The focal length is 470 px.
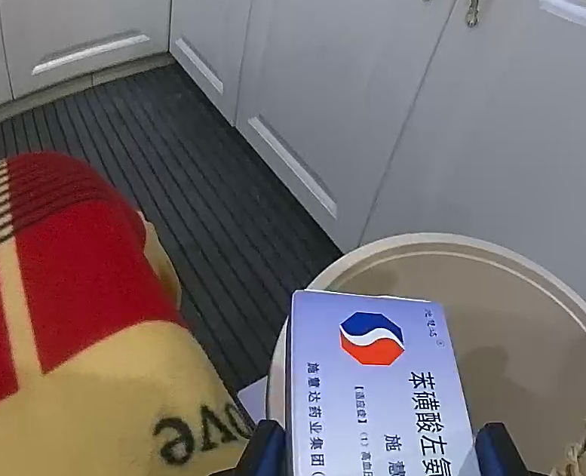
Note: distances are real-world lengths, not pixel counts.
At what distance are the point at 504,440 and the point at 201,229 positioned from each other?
2.756 feet

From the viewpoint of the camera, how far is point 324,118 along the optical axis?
74.3 cm

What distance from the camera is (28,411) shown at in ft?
0.48

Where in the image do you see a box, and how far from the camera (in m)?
(388,472), 0.093 m

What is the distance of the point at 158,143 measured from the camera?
105.8 cm

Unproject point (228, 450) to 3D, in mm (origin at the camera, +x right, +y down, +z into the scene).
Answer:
(-25, 73, 151)

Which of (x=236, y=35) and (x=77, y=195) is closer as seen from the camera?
(x=77, y=195)

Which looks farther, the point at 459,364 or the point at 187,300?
the point at 187,300

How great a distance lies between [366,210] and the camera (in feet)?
2.38

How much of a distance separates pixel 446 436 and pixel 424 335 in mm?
30

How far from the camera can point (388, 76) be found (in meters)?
0.59

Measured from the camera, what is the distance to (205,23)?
1.01 metres

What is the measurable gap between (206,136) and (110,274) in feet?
3.08

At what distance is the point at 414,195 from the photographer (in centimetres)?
61.8

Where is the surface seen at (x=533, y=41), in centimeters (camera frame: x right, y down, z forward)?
(22.4, -20.7, 38.9)

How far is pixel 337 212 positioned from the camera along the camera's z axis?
801mm

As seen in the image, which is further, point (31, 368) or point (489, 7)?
point (489, 7)

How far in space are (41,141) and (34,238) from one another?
40.38 inches
